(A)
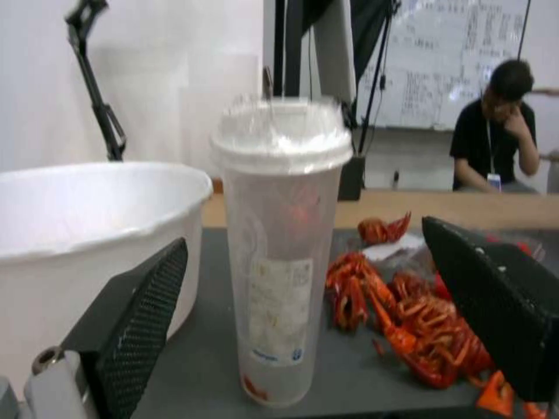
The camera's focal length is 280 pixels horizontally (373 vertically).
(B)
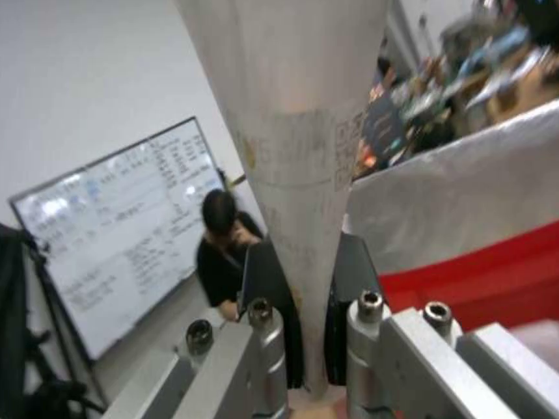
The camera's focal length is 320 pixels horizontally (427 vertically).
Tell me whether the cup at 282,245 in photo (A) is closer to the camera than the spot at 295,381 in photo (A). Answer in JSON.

{"value": true}

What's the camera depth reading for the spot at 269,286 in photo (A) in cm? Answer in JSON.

{"value_cm": 15.9}

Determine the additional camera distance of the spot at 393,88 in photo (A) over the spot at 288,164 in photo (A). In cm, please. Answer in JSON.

{"value_cm": 230.6}

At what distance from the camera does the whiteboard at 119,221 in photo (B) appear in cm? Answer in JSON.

{"value_cm": 217.8}

